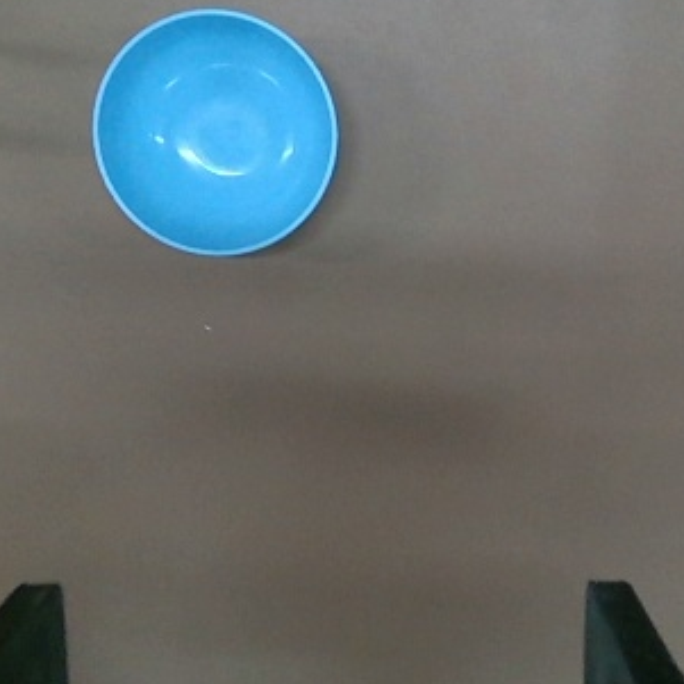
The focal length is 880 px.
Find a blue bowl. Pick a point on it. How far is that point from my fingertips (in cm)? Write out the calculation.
Where the fingertips would meet: at (329, 599), depth ~ 16.4 cm
Blue bowl: at (212, 107), depth ~ 51.7 cm
Forward = object depth - fingertip depth = 51.7 - 16.4 = 35.3 cm
Right of the fingertips ~ -9.1 cm
Down from the fingertips ~ -15.6 cm
Total distance = sqrt(forward**2 + right**2 + down**2) = sqrt(35.3**2 + (-9.1)**2 + (-15.6)**2) = 39.7 cm
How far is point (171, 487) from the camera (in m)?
0.576
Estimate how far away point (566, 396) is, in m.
0.566
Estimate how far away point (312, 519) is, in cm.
58.0
